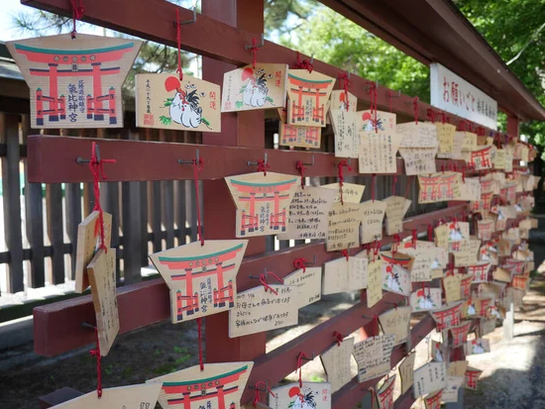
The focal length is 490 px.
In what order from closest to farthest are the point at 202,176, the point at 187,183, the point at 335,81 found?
the point at 202,176, the point at 335,81, the point at 187,183

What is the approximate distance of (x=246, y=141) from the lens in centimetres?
154

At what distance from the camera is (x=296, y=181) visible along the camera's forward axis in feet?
5.22

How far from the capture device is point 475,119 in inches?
151

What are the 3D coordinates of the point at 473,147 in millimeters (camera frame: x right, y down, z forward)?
(1400, -401, 3389)

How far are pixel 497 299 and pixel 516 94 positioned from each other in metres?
2.03

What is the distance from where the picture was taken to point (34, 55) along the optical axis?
97 cm

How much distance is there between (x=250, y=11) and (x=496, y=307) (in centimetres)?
392

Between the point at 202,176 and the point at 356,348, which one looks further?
the point at 356,348

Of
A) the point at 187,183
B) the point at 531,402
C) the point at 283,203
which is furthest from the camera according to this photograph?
the point at 187,183

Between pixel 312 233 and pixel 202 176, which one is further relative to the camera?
pixel 312 233

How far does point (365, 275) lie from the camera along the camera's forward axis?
2.15 m

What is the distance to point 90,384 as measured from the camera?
3.95 m

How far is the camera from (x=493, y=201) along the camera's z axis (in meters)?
4.36

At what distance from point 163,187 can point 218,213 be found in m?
4.23

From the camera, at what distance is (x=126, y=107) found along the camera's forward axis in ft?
14.1

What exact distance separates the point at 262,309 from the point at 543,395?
11.1ft

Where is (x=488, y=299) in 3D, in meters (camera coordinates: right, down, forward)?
(1.68, 0.74, 3.80)

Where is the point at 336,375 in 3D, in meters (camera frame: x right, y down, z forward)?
(0.27, 0.71, 2.04)

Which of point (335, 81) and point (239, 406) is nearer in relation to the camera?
point (239, 406)

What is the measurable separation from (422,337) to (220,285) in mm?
2009

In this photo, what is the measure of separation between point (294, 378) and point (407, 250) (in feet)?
7.40

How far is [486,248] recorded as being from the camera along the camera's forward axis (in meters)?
3.86
